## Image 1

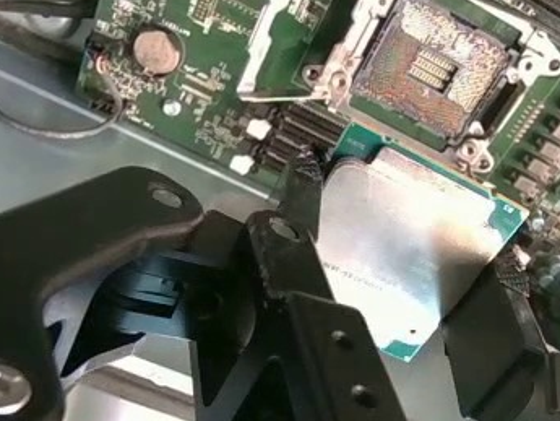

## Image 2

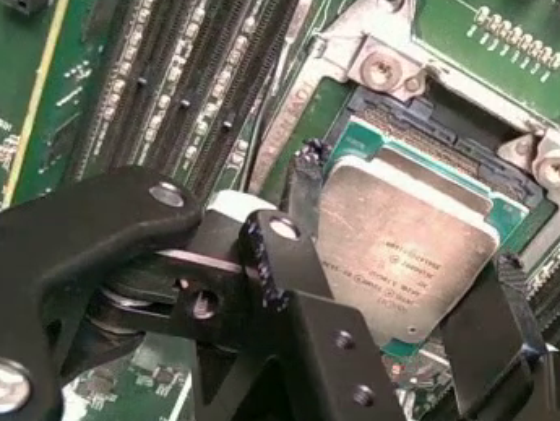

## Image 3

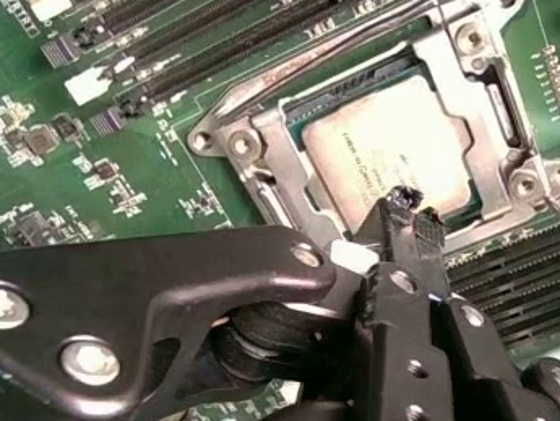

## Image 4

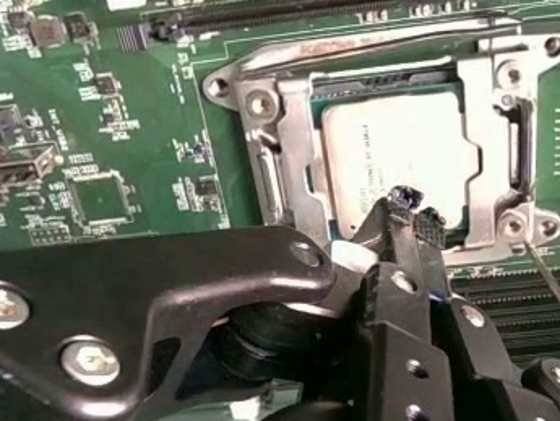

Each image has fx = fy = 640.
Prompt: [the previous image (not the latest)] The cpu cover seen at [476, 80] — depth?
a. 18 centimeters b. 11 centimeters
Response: a

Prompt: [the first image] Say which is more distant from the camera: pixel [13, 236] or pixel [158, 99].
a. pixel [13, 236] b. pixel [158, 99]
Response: b

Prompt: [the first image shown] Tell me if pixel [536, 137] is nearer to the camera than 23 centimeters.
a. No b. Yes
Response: a

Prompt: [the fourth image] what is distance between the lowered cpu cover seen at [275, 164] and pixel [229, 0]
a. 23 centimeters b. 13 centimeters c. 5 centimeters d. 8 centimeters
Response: c

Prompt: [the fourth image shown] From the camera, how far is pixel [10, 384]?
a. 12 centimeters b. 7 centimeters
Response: b

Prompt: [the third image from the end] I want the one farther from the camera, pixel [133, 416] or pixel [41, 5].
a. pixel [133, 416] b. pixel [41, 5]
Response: a

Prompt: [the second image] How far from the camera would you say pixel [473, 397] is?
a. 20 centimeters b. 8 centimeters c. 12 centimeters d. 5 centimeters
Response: c

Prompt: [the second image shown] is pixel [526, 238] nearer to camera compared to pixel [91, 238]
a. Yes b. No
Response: b

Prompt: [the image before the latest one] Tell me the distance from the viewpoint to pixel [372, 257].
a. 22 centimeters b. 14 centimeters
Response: b

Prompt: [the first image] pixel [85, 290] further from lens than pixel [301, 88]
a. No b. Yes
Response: a

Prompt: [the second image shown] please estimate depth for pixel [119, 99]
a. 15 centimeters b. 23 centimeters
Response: a

